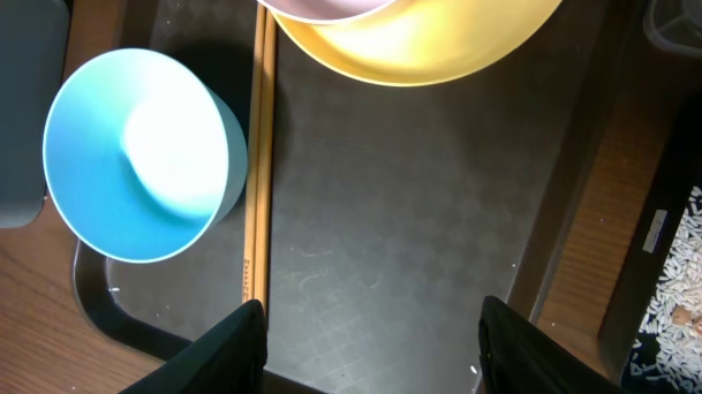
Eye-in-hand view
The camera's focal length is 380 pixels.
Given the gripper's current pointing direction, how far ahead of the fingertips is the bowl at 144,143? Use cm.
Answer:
17.4 cm.
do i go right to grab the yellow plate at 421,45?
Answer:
Yes.
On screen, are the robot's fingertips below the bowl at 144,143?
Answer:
Yes.
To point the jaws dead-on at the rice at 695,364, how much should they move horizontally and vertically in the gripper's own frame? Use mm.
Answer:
Right: 186 mm; down: 103 mm.
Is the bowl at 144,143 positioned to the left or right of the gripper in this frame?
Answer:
Left.
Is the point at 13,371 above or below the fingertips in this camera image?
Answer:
Below.
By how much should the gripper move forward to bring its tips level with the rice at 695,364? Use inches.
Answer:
3.1 in.
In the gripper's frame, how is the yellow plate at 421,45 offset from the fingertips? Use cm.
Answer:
Right: 3.2 cm; up: 6.0 cm; forward: 16.5 cm.
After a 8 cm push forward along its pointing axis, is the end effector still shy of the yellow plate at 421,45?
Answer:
Yes.
